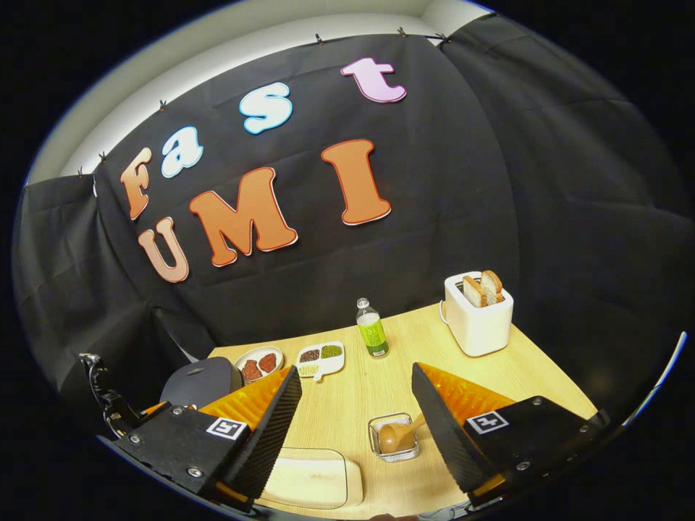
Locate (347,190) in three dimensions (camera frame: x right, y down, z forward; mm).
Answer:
(-2, -252, 708)

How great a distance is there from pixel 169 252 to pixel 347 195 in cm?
81.3

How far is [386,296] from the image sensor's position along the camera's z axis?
824 millimetres

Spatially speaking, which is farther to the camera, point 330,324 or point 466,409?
point 330,324

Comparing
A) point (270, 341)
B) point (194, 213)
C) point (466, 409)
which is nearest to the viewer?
point (466, 409)

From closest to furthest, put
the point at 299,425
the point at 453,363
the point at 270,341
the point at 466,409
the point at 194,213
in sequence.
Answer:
1. the point at 466,409
2. the point at 299,425
3. the point at 453,363
4. the point at 194,213
5. the point at 270,341

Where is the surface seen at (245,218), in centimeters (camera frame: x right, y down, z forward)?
(-35.0, -16.6, 73.1)

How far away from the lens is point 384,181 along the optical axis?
695mm

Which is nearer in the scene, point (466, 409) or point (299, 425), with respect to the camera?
point (466, 409)

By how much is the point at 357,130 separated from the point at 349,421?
91.3cm

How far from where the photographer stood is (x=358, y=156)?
0.670 m

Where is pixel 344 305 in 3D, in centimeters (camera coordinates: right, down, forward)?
(-1.2, 18.6, 83.8)

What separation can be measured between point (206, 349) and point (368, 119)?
4.975 ft

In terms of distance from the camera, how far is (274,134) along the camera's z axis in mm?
642

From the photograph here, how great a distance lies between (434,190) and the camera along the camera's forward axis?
696 mm

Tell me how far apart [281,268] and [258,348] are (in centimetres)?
37.1

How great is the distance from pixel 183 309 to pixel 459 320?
4.088 ft

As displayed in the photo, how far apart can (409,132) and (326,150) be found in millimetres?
281

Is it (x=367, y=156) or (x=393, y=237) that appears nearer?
(x=367, y=156)

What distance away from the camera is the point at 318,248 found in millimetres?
772

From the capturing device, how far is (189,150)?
25.39 inches

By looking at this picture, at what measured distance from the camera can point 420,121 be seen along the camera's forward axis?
0.619 m

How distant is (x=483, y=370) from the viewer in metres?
0.406
